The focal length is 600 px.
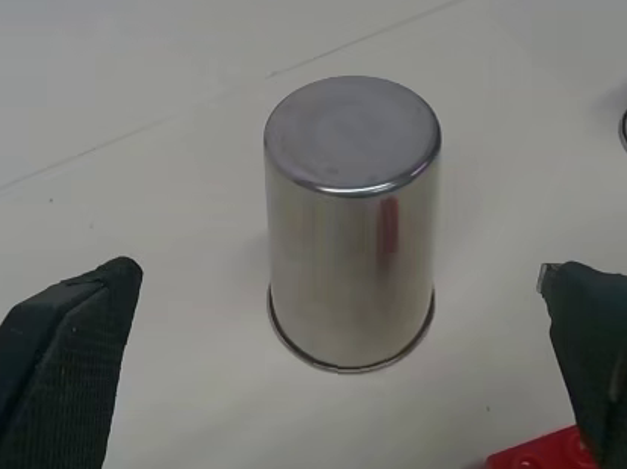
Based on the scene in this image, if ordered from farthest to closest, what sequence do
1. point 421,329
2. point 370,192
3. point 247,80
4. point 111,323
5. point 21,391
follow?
point 247,80, point 421,329, point 370,192, point 111,323, point 21,391

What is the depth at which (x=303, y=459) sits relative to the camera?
0.582ft

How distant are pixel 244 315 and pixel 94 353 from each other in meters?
0.133

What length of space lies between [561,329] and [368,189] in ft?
0.209

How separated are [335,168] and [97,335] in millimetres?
83

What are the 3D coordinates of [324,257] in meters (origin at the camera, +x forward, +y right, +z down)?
(0.165, 0.003, 0.006)

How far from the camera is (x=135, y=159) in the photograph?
0.857 ft

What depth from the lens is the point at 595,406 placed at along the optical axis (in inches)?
3.33

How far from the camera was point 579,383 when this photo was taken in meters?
0.090

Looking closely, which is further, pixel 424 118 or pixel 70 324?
pixel 424 118

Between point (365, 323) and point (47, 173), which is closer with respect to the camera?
point (365, 323)

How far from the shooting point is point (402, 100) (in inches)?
6.47

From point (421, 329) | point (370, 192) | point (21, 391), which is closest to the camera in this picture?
point (21, 391)

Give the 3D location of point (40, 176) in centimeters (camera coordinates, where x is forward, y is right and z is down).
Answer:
(25.9, -12.1, -2.6)

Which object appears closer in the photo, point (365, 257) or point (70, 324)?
point (70, 324)

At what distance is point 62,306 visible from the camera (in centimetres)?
7.5

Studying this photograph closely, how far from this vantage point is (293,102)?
0.540ft

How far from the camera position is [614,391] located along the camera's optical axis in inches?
3.15

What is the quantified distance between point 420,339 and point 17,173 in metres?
0.189

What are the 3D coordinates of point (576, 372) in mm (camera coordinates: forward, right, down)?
(91, 39, 21)

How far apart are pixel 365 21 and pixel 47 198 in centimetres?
18.0

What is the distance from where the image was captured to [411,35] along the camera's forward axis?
0.301 meters

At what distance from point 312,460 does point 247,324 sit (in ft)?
0.176
